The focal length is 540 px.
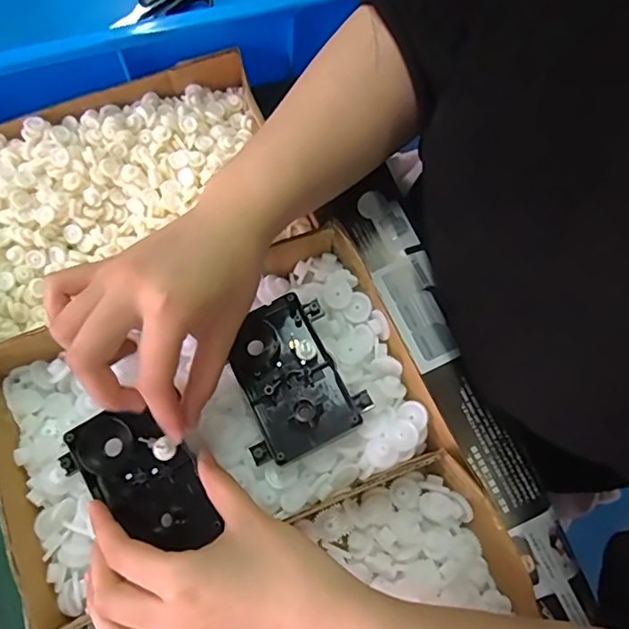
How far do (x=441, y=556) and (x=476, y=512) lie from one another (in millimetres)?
35

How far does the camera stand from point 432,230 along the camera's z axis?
0.47 m

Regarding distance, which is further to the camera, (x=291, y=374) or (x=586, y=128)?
(x=586, y=128)

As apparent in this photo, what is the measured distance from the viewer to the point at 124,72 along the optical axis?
40.7 cm

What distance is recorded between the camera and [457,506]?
0.34 meters

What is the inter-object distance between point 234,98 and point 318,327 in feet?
0.66

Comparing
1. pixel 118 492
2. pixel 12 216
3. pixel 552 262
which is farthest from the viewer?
pixel 552 262

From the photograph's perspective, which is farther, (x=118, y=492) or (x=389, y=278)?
(x=389, y=278)

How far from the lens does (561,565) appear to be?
35.7 cm

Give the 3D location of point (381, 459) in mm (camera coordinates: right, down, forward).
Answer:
(42, 92, 338)

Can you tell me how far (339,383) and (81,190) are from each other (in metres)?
0.24

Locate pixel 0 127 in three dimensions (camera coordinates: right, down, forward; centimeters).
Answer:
(-22.7, -13.4, 39.7)

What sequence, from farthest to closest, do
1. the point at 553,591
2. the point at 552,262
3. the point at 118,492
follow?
the point at 552,262
the point at 553,591
the point at 118,492

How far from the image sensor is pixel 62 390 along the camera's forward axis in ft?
1.22

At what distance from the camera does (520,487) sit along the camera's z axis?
37.3cm

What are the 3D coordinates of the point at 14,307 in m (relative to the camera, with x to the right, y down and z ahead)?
(-0.211, -0.005, 0.381)

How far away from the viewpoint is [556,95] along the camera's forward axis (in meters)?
0.42

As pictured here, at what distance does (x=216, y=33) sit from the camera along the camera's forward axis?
0.41 metres

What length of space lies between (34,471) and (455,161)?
1.278 feet

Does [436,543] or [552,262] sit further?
[552,262]

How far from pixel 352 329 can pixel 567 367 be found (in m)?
0.18

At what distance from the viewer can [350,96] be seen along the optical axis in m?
0.35

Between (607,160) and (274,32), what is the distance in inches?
10.70
